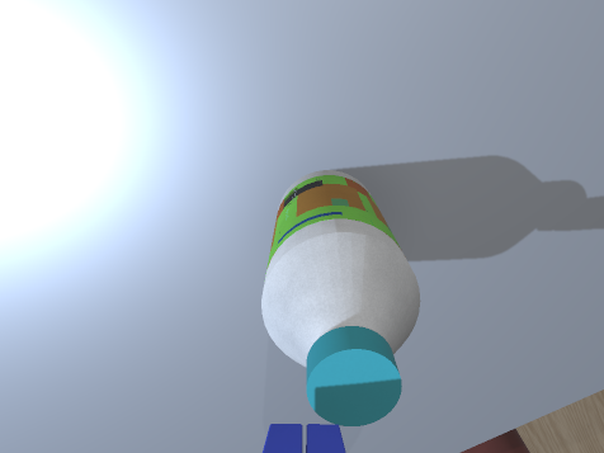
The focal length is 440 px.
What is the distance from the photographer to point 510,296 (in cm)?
31.6

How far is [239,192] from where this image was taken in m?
0.29

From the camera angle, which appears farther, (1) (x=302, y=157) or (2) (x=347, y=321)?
(1) (x=302, y=157)

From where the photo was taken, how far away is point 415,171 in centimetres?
28.7

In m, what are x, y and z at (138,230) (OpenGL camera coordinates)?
(-0.110, -0.003, -0.301)

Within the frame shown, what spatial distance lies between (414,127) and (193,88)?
0.14 metres

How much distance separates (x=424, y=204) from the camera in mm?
294

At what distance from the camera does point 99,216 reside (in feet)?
0.98

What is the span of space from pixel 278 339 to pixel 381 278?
5.0cm

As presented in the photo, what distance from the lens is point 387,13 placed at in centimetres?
25.7

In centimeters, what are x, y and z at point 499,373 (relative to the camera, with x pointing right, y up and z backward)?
(15.6, -11.6, -33.9)

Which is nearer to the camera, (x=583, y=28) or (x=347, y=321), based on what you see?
(x=347, y=321)

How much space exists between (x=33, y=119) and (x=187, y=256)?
12.5 cm

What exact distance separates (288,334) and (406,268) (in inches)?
2.13

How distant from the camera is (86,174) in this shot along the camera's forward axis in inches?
11.37

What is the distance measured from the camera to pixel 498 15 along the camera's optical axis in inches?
10.13

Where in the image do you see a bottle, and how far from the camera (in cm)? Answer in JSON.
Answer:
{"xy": [339, 297], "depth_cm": 15.5}

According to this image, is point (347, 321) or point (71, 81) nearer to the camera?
point (347, 321)
